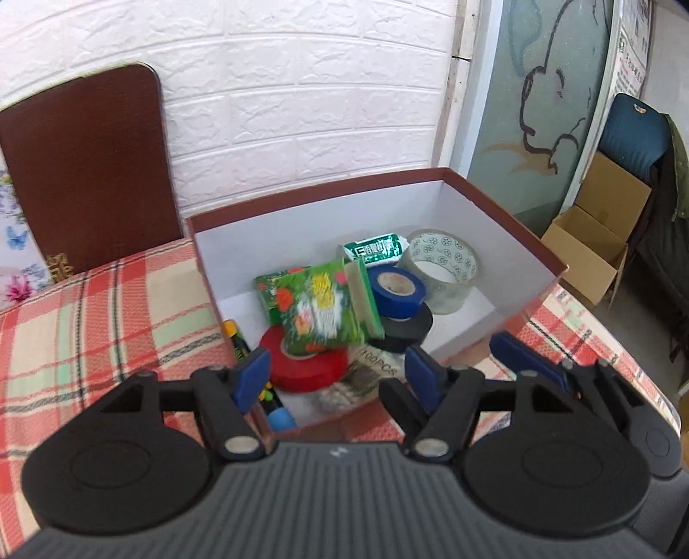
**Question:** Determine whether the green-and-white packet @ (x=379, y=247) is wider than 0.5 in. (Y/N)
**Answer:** Y

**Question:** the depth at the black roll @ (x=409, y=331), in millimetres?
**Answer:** Around 262 mm

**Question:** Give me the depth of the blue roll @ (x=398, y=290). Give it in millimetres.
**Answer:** Around 282 mm

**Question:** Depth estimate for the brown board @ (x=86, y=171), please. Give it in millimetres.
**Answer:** Around 269 mm

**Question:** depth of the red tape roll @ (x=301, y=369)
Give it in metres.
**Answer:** Around 0.230 m

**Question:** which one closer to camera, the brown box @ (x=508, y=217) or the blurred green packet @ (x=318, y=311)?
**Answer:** The blurred green packet

